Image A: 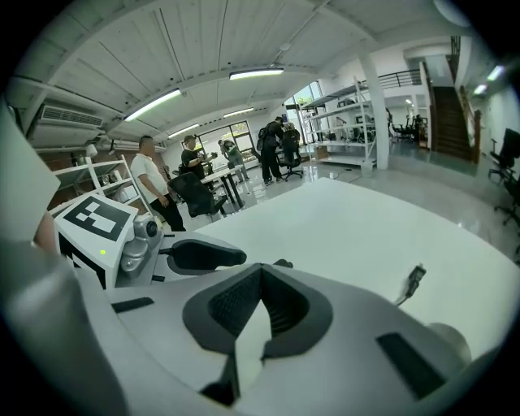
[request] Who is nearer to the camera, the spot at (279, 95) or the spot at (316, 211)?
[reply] The spot at (316, 211) is nearer the lens.
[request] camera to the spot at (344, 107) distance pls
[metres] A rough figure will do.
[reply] Somewhere near 1.9 metres.
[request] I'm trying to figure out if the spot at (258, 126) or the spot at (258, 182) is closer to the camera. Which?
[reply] The spot at (258, 182), it seems.
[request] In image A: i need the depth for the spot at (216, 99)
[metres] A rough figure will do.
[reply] Looks like 2.9 metres.
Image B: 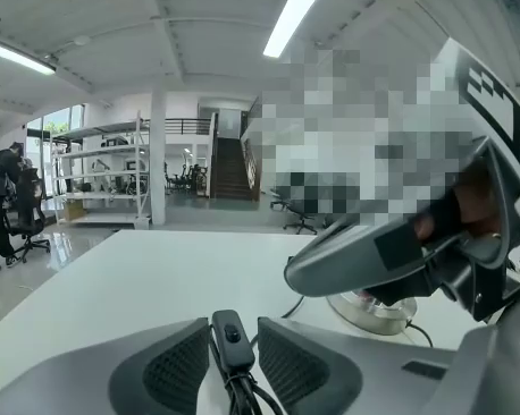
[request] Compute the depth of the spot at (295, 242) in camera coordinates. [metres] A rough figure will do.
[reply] Approximately 0.5 metres.
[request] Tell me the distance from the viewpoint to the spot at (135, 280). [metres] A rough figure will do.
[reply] 0.2 metres or so.
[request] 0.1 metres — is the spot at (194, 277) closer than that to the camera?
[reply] No
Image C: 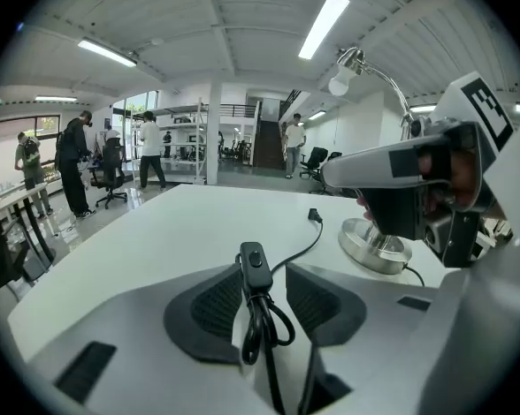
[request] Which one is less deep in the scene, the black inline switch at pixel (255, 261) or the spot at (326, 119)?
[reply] Looks like the black inline switch at pixel (255, 261).
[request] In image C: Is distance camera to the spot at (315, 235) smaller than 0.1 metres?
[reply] No
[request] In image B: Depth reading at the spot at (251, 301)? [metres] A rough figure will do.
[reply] Roughly 0.2 metres from the viewpoint.
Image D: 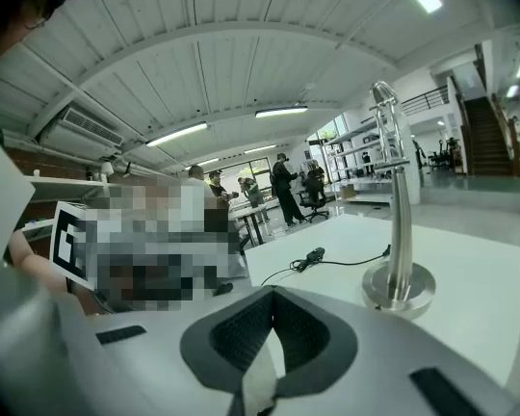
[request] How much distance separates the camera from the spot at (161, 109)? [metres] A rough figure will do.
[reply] Maybe 2.0 metres.
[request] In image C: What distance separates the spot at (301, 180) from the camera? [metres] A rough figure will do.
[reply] Somewhere near 4.0 metres.
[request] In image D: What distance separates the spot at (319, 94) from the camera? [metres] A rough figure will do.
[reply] Close to 2.7 metres.
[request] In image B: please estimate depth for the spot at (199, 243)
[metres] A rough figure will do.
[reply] Maybe 0.4 metres.
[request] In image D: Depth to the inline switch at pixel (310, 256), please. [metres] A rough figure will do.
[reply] Maybe 0.4 metres.
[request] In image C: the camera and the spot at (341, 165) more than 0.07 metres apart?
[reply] Yes
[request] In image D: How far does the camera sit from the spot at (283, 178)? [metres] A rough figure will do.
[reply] About 3.1 metres from the camera.
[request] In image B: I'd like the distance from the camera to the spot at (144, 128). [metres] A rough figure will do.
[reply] Depth: 2.6 metres.
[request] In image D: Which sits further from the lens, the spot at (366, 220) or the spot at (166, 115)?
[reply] The spot at (166, 115).
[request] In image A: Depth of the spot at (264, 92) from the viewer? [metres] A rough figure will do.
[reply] That's 3.3 metres.
